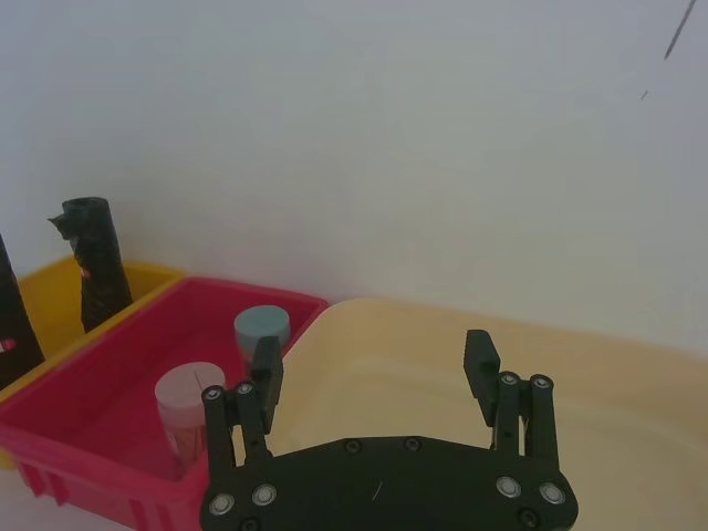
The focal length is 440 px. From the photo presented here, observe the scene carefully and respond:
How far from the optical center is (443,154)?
36.4 cm

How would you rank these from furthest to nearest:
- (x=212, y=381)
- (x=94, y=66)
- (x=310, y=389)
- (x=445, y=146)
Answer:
1. (x=94, y=66)
2. (x=310, y=389)
3. (x=445, y=146)
4. (x=212, y=381)

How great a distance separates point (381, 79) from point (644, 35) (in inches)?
7.16

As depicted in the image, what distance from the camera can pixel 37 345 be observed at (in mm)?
397

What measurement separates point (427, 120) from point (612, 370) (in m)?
0.273

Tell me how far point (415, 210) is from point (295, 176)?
121 mm

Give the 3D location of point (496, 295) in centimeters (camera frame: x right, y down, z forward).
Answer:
(13.0, 2.8, 40.4)

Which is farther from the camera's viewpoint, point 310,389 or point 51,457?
point 310,389

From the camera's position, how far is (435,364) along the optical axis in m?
0.441

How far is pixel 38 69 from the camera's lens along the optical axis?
1.526 ft

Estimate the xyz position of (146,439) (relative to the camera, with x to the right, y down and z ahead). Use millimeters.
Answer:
(-179, 149, 369)

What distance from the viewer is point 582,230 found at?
35.1 centimetres

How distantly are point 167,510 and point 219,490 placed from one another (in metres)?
0.191

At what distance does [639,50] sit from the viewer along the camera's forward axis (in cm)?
27.9

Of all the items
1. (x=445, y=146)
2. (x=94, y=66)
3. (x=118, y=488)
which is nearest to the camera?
(x=118, y=488)

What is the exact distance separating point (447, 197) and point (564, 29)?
14.8 cm

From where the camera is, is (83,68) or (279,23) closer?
(279,23)

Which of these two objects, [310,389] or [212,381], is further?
[310,389]

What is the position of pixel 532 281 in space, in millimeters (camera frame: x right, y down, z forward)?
(157, 14, 386)

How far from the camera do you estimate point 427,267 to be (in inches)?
16.46

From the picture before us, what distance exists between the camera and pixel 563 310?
386 mm

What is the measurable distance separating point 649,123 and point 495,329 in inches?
8.14

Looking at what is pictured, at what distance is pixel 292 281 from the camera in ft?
1.562
